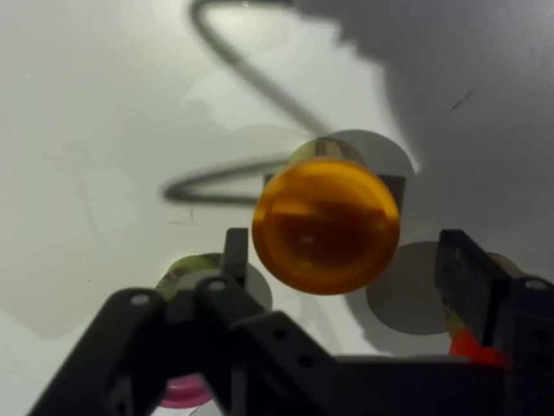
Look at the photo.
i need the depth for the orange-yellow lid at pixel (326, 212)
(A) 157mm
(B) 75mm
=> (A) 157mm
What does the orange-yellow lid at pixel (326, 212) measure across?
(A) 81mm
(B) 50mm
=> (B) 50mm
